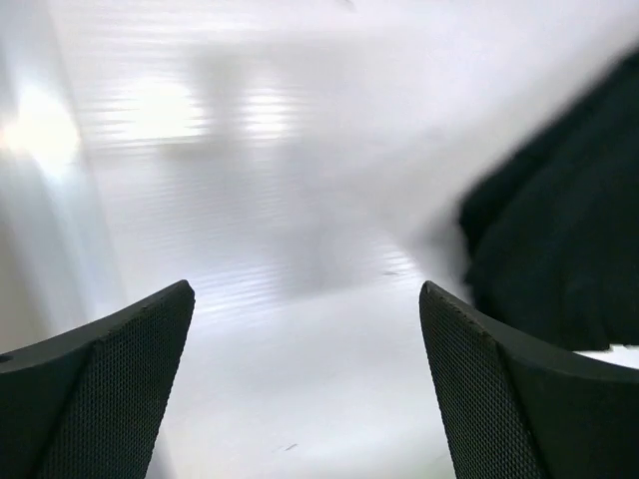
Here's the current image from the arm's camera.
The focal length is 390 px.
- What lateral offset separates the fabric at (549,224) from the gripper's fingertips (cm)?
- 17.8 cm right
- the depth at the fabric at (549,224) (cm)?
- approximately 29.3 cm
